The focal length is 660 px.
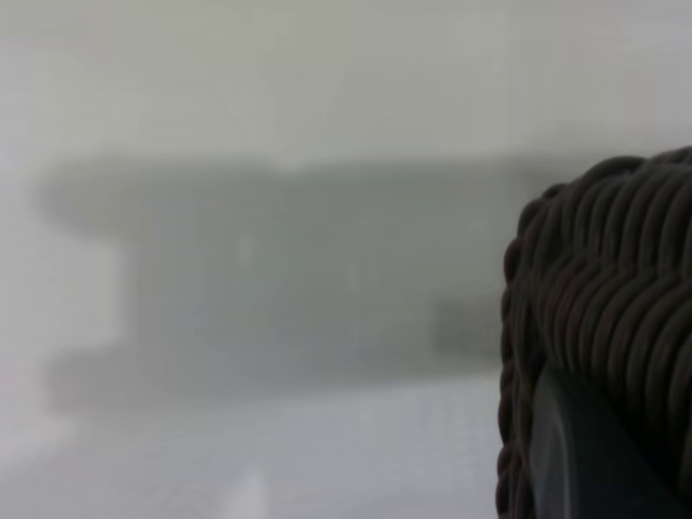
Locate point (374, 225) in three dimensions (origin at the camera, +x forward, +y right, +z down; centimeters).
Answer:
(28.9, 0.9, -1.8)

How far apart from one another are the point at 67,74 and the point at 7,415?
0.438ft

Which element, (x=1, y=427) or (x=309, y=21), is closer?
(x=1, y=427)

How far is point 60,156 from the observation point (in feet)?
0.847

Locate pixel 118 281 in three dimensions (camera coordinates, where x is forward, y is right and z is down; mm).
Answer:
(264, -93, 6)

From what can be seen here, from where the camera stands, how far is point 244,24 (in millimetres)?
274

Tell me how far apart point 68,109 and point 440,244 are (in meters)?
0.162

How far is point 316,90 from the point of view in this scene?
11.11 inches

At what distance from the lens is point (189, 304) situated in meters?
0.271

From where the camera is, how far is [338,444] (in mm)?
289

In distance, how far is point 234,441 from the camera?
10.91 inches

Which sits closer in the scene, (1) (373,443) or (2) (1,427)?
(2) (1,427)

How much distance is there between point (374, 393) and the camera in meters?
0.291

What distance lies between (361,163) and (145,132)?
0.293 ft

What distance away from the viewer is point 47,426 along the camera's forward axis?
25.9 centimetres

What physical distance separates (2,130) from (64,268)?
0.057m

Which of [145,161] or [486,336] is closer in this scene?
[145,161]

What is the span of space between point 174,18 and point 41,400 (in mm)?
159

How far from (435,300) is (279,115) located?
105mm

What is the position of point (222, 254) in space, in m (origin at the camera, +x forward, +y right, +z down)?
(0.274, -0.054, -0.005)

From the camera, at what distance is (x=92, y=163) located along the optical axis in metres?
0.261
